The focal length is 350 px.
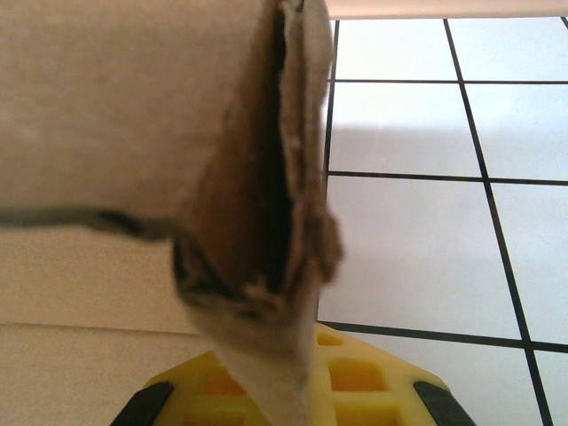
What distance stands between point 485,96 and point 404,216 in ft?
0.43

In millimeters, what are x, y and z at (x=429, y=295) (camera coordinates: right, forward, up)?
(74, 179, -41)

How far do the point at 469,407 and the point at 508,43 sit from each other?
29.4cm

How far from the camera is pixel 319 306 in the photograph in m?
0.18

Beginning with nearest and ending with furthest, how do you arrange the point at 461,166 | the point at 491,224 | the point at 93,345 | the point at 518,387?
the point at 518,387
the point at 93,345
the point at 491,224
the point at 461,166

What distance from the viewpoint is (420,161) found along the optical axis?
22.9cm

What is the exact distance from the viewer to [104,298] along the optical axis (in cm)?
18.4

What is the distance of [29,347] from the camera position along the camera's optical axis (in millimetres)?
177

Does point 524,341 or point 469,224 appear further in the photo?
point 469,224

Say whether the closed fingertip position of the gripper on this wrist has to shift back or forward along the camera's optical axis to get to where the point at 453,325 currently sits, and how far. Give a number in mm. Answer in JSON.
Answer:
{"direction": "forward", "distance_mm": 76}

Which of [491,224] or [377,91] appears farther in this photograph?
[377,91]

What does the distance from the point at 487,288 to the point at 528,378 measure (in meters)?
0.04

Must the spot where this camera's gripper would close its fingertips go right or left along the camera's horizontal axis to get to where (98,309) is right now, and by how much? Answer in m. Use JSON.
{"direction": "left", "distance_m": 0.098}

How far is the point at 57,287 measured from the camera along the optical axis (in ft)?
0.61

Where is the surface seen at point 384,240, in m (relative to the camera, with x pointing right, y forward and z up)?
(0.057, 0.199, -0.013)

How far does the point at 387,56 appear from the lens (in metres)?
0.30

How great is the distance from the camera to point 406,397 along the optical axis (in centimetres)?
5.8

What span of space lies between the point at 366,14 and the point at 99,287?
33.7 cm

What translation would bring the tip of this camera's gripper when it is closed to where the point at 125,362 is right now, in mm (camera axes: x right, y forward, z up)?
(-79, 76, -37)

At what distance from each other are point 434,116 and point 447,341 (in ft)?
0.53

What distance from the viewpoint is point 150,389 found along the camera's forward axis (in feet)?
0.20

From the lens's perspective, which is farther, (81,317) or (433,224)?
(433,224)

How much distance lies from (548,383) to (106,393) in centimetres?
19.9

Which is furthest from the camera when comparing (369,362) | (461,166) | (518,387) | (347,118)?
(347,118)

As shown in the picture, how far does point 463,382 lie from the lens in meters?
0.15

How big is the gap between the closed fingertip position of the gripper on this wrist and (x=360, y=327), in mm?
90

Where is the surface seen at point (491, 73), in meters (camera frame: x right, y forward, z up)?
(0.165, 0.275, 0.114)
